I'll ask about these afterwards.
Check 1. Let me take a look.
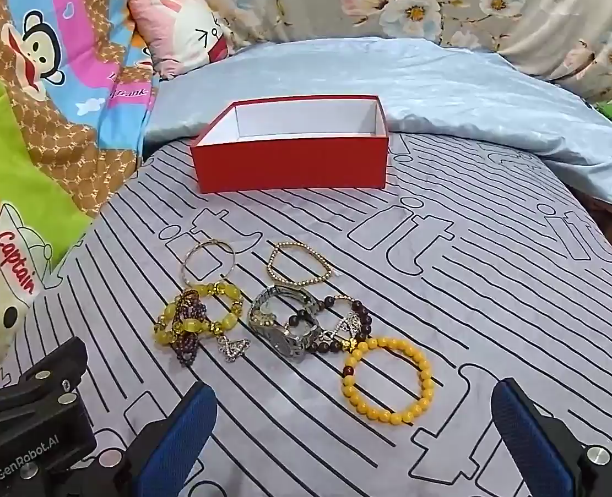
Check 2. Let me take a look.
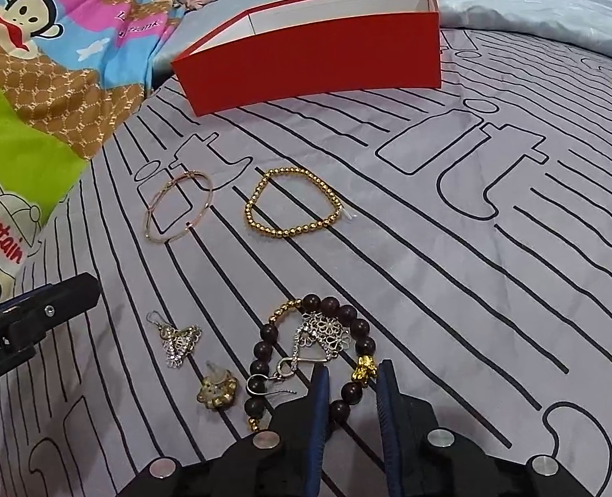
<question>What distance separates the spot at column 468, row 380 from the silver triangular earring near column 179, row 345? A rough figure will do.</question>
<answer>13 cm</answer>
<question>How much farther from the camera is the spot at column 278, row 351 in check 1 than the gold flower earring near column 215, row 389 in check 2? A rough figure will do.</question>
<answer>10 cm</answer>
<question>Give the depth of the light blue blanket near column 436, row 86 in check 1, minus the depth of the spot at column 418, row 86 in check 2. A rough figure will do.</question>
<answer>43 cm</answer>
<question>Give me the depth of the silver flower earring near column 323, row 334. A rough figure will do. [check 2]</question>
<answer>14 cm</answer>
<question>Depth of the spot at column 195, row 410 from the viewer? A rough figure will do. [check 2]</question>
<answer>13 cm</answer>
